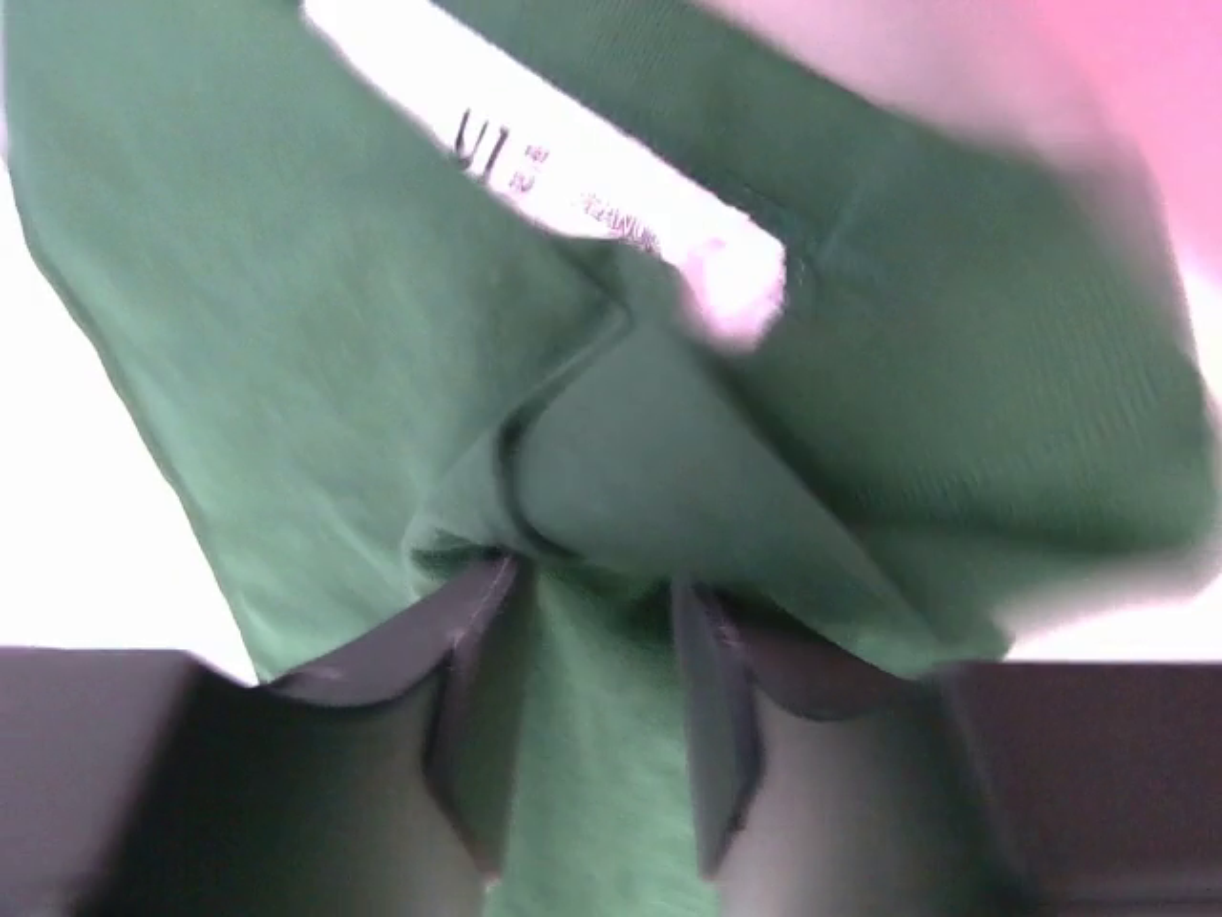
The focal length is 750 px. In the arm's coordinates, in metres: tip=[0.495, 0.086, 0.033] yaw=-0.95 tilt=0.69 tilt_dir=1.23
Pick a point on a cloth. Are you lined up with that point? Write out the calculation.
Cloth: pixel (384, 381)
Going straight down, the gripper lands at: (599, 547)
Gap right in the image ~ -0.051 m
Gap up in the image ~ 0.029 m
Image right, in the arm's axes = (cos(yaw), sin(yaw)) = (cos(-0.95), sin(-0.95)) = (0.582, -0.813)
Image up, in the arm's axes = (-sin(yaw), cos(yaw)) = (0.813, 0.582)
Move = gap right * image right + gap up * image up = -0.051 * (0.582, -0.813) + 0.029 * (0.813, 0.582) = (-0.006, 0.058) m
Goal = tip + move = (0.495, 0.086) + (-0.006, 0.058) = (0.489, 0.144) m
Length of the move = sqrt((-0.006)**2 + 0.058**2) = 0.058 m
Lined up (within 0.02 m)? 0.058 >= 0.02, so no
